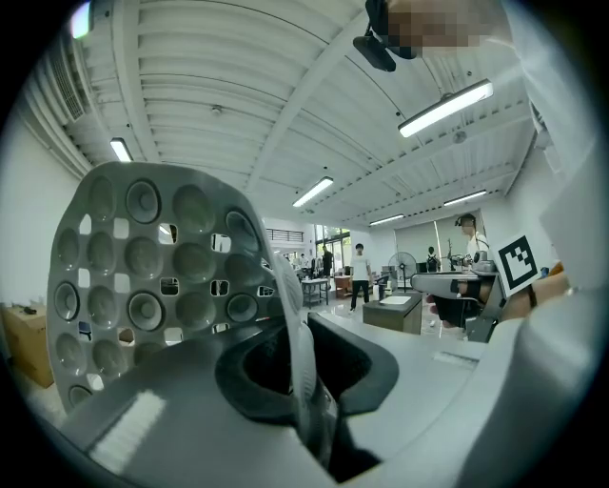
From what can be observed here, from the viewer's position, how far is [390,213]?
4.227m

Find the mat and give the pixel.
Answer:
(153,276)

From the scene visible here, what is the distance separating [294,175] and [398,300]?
2.603 m

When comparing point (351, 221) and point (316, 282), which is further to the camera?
point (351, 221)

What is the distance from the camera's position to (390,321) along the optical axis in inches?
46.63

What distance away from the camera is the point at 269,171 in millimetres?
2380

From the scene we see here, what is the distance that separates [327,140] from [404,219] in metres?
4.468

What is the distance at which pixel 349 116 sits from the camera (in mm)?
1348

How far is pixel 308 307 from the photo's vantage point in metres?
3.972

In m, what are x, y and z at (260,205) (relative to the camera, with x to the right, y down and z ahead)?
(-1.225, -1.036, 3.776)

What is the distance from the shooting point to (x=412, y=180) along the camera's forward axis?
264.5cm

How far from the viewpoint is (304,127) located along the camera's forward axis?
151.4 centimetres

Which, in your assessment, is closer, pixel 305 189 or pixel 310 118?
pixel 310 118

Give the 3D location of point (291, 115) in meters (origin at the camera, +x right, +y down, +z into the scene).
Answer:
(-0.138, -1.316, 1.197)

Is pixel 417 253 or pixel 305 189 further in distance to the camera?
pixel 417 253

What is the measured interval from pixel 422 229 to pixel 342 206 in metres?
3.244

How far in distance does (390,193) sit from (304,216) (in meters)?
2.600

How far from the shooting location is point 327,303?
410.7 cm
